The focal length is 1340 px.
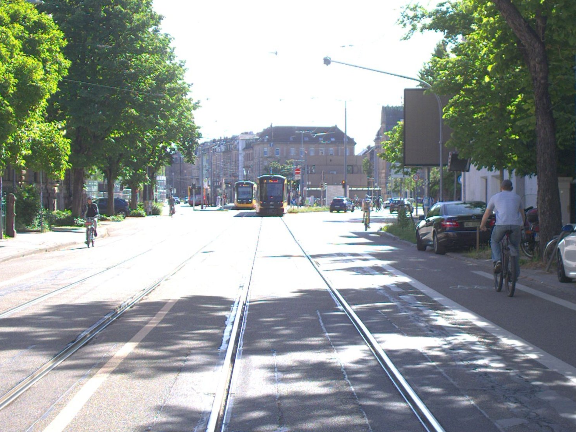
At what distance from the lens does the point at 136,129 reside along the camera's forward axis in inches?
2998

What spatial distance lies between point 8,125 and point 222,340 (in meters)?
28.7

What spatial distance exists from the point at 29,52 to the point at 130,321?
29660mm

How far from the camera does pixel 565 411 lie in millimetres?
9515

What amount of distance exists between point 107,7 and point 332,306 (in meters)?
52.1

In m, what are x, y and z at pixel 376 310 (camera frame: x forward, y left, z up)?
(17.74, -1.17, -1.25)

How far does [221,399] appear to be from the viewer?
33.4 ft

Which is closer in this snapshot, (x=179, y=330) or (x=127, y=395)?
(x=127, y=395)

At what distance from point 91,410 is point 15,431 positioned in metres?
0.89

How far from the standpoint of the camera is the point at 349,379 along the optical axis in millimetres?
11228

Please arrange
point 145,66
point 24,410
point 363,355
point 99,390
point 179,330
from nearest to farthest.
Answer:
1. point 24,410
2. point 99,390
3. point 363,355
4. point 179,330
5. point 145,66

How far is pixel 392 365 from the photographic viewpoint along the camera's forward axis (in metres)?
12.4

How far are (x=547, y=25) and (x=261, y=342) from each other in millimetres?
16210

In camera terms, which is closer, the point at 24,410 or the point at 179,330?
the point at 24,410

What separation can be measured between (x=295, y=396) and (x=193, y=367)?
6.67 ft

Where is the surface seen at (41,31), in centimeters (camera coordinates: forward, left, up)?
(4698, 865, 644)

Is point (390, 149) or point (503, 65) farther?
point (390, 149)

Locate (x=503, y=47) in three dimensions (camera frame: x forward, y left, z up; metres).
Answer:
(28.73, -4.64, 3.60)

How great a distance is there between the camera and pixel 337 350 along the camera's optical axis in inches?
530

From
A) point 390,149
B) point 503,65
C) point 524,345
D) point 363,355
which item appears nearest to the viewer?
point 363,355

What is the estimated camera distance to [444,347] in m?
13.6

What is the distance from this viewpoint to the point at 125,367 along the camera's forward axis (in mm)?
11922

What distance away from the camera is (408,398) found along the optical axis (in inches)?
402
